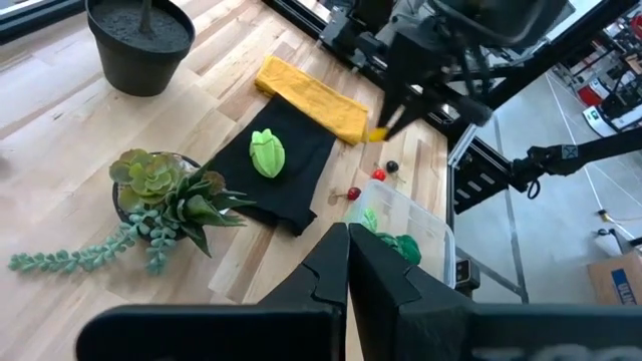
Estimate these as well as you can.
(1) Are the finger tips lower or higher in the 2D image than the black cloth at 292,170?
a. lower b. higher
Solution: a
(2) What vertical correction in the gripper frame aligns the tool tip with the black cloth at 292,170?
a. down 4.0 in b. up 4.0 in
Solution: a
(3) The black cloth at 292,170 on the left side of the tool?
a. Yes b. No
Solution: a
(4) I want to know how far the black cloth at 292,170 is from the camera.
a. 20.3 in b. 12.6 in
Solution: a
